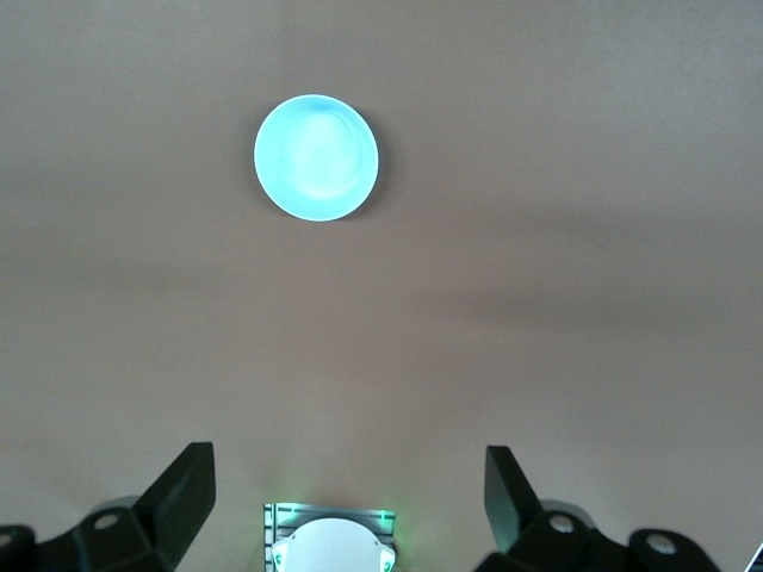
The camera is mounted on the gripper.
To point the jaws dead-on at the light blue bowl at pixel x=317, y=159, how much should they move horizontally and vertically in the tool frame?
You'd go 5.6cm to the left and 15.7cm up.
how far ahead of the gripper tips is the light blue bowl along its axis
Still 34.2cm.
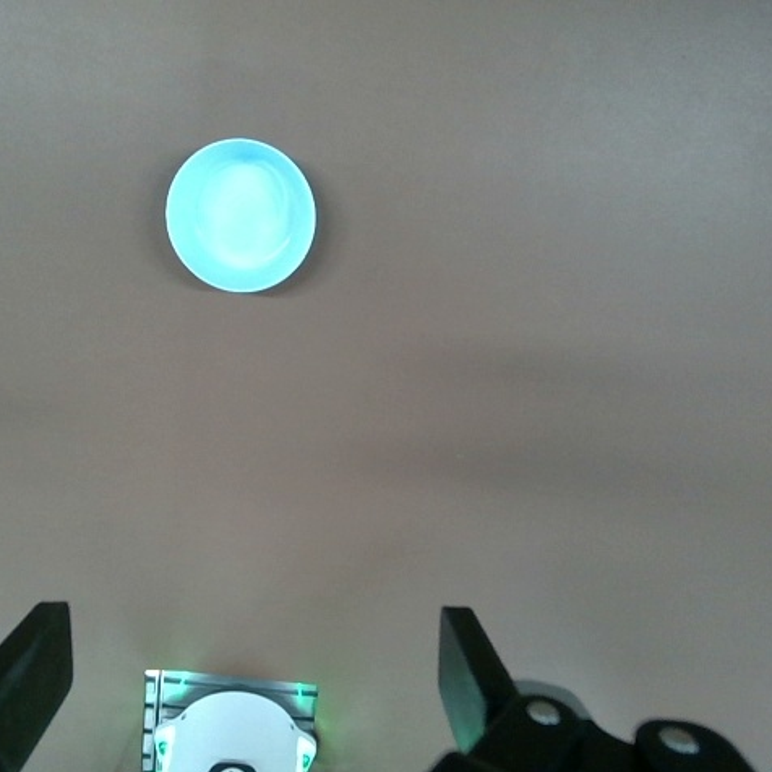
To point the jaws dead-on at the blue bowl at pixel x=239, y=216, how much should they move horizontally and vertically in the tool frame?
You'd go 4.0cm to the left and 16.6cm up.
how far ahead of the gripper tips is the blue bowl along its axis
Still 40.1cm.
